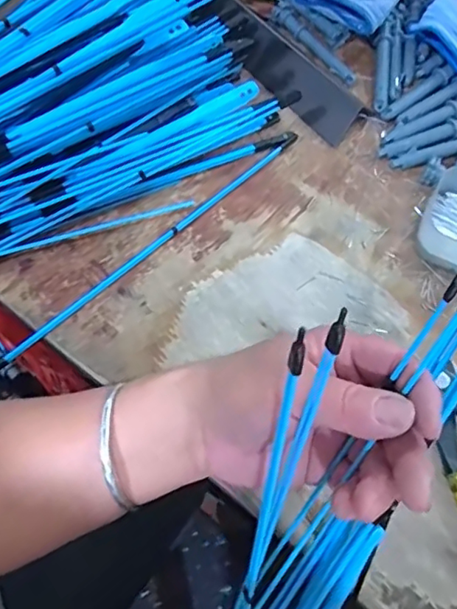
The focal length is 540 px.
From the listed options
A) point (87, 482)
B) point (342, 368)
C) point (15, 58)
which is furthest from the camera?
point (15, 58)

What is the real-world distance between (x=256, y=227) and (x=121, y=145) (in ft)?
0.34

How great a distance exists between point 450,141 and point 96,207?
0.27 m

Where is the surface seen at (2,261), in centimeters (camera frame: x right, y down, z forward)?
(-14.6, -2.9, 36.0)

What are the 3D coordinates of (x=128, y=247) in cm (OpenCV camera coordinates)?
(-6.6, -3.9, 36.3)

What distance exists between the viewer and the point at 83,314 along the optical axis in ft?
1.13

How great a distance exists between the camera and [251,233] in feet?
1.21

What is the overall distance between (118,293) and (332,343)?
0.18 m

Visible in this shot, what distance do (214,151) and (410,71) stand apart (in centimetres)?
18.5

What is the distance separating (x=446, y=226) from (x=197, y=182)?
0.589 ft

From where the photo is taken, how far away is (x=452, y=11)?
40.7 cm

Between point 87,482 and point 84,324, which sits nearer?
point 87,482

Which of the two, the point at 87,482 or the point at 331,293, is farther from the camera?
the point at 331,293

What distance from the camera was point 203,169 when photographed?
0.38 m

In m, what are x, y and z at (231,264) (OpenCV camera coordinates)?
(0.002, -0.027, 0.358)

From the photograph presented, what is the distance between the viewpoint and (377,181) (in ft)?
1.26

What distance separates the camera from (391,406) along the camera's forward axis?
222mm

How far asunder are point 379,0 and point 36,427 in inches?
15.26

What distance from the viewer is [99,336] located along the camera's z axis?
341mm

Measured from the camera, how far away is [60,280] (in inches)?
13.96

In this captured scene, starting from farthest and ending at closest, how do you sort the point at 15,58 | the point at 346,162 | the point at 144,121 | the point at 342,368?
the point at 346,162, the point at 144,121, the point at 15,58, the point at 342,368

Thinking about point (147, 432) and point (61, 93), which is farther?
point (61, 93)

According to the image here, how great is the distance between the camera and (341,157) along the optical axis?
393mm
